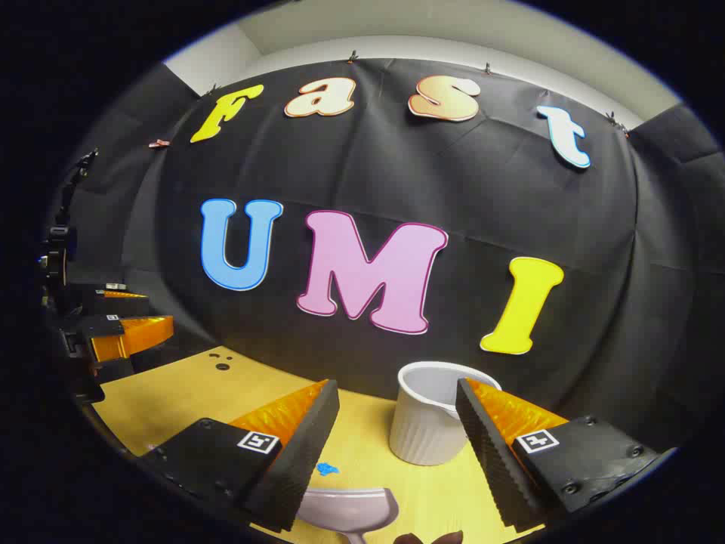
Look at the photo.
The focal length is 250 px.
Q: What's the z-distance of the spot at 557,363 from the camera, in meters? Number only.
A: 0.467
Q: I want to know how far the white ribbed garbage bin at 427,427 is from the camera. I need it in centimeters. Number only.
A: 32.4
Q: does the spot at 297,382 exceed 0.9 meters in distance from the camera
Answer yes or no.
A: no
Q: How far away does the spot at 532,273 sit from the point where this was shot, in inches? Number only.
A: 18.2
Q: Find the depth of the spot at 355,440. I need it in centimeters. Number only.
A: 44.8
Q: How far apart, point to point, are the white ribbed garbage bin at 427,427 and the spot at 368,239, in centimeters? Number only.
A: 46.3
